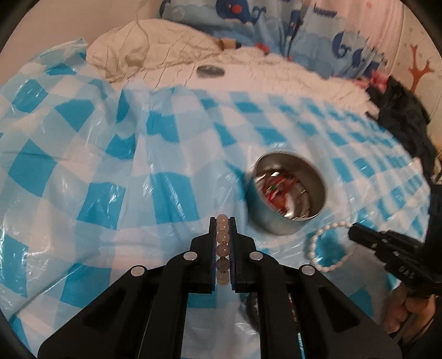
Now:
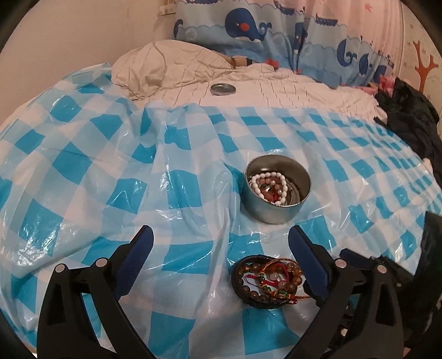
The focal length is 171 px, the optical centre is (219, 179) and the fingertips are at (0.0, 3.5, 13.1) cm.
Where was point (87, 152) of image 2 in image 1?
[50, 151]
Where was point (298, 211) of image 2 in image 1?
[311, 220]
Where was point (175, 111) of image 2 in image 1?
[158, 93]
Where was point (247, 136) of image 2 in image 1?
[245, 125]
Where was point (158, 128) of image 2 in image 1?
[138, 114]
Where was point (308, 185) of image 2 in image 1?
[322, 192]
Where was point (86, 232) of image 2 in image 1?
[57, 261]
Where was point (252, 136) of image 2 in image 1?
[251, 125]
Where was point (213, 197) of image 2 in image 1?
[214, 207]
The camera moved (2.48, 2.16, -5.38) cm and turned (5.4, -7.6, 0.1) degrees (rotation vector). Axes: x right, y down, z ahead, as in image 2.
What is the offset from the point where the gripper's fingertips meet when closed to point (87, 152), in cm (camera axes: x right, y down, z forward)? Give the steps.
Same point in image 1: (50, 151)
Lens distortion: too large to triangulate
Estimated depth ≈ 20.2 cm
Right of the camera ≈ -20.2 cm
Down from the camera ≈ -4.2 cm
Offset = (right, down, depth) - fingertips = (-20.2, -4.2, 20.2) - (0.0, 3.5, 13.1) = (-20.2, -7.7, 7.1) cm
Between the fingers? no
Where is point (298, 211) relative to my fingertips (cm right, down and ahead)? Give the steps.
Same point in image 1: (311, 220)
Lens distortion: too large to triangulate
Estimated depth ≈ 20.9 cm
Right of the camera ≈ 10.6 cm
Down from the camera ≈ 4.2 cm
Offset = (right, down, depth) - fingertips = (10.6, 4.2, 20.9) - (0.0, 3.5, 13.1) = (10.6, 0.7, 7.8) cm
Between the fingers? no
